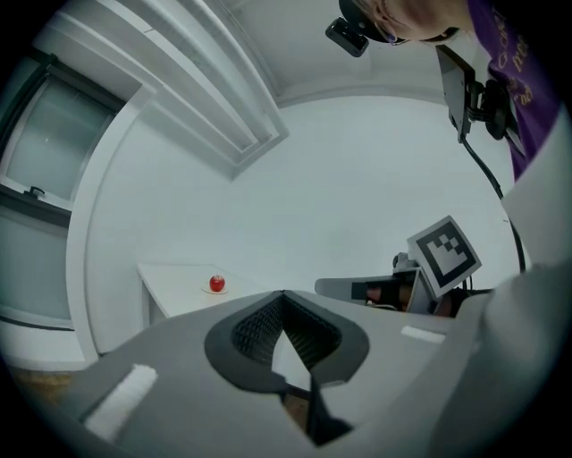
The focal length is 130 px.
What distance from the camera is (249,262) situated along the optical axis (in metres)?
0.942

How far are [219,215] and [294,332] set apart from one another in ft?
3.948

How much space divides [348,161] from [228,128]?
3.577 feet

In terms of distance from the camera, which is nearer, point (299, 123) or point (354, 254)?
point (354, 254)

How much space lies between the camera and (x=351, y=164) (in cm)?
79.9

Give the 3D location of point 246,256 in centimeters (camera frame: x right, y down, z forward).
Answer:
(-29.3, 21.0, 96.6)

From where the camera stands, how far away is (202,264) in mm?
988

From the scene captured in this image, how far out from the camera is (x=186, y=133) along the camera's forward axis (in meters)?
0.736

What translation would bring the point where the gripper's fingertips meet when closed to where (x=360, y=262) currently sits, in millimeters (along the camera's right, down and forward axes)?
(399, 135, 559)

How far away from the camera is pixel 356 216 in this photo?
2.387 ft

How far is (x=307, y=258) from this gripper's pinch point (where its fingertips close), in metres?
0.704

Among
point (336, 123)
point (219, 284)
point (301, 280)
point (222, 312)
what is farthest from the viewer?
point (336, 123)

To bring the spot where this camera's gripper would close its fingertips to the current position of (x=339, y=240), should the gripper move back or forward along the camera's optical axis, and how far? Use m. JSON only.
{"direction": "forward", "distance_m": 0.631}

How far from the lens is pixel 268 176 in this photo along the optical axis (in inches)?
41.16

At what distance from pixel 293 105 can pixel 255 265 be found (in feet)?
5.389

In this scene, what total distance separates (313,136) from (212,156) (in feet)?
2.804

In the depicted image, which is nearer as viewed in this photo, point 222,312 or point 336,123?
point 222,312

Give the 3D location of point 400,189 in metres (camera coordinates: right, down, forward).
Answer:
(0.685, -0.232, 0.645)

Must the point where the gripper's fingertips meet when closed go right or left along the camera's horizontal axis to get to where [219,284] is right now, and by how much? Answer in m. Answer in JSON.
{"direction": "left", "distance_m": 0.342}

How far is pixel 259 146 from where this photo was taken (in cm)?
117.7

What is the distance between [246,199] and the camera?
1.086 m

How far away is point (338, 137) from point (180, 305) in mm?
1352

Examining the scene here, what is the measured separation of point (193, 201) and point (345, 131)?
1273 millimetres

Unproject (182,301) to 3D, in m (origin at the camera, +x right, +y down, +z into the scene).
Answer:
(-0.406, 0.288, 0.418)

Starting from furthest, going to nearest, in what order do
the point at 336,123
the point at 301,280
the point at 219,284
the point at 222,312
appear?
the point at 336,123 > the point at 301,280 > the point at 219,284 > the point at 222,312

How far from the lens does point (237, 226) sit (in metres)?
1.060

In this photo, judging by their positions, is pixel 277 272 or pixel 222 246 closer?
pixel 277 272
